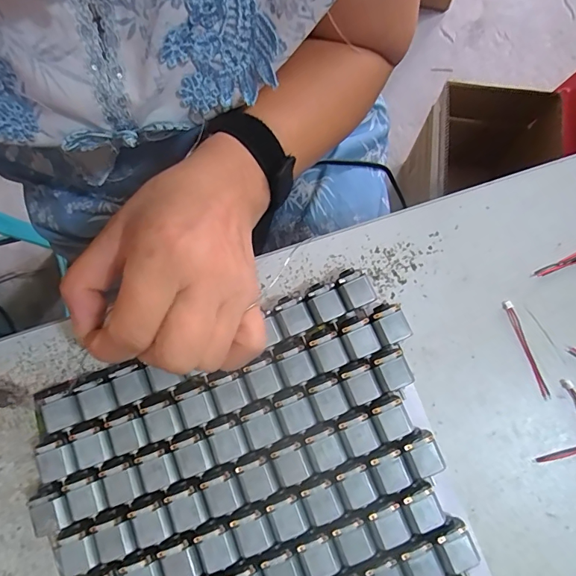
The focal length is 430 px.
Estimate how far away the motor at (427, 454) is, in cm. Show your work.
Opposite edges: (415, 430), (434, 475)
Real size: about 2.7 cm
Size in pixels = sqrt((434 - 415)^2 + (475 - 430)^2) = 49 px
Depth = focal length * real size / size in pixels = 430 * 2.7 / 49 = 23.7 cm
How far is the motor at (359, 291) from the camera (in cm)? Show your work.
Opposite edges: (348, 274), (363, 306)
Real size: about 2.1 cm
Size in pixels = sqrt((363 - 348)^2 + (306 - 274)^2) = 35 px
Depth = focal length * real size / size in pixels = 430 * 2.1 / 35 = 25.8 cm
